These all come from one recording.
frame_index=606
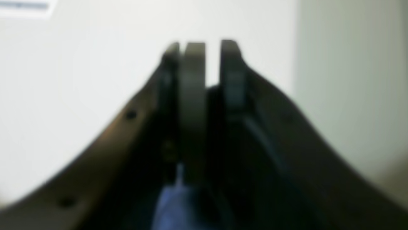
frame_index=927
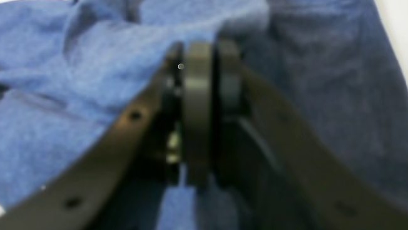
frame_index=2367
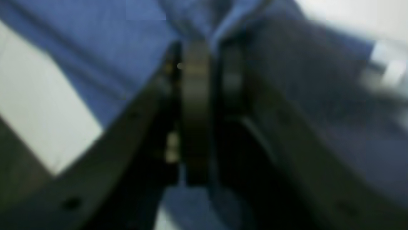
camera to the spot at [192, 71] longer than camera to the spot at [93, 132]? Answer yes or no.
no
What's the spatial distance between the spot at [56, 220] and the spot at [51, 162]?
22.9 centimetres
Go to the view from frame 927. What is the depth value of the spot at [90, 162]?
7.2 centimetres
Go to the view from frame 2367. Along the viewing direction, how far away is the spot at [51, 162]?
26.5 centimetres
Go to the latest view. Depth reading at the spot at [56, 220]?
5.6 centimetres
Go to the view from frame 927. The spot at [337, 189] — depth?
6.3 centimetres
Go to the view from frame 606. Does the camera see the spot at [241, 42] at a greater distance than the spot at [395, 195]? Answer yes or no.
yes
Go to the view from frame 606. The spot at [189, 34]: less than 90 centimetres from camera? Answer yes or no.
yes
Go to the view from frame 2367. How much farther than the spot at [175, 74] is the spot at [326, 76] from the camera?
6.7 centimetres
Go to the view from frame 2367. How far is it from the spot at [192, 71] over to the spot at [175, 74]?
0.9 centimetres
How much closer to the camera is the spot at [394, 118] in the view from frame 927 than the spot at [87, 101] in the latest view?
7.1 centimetres
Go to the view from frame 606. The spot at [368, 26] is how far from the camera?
37.4 centimetres
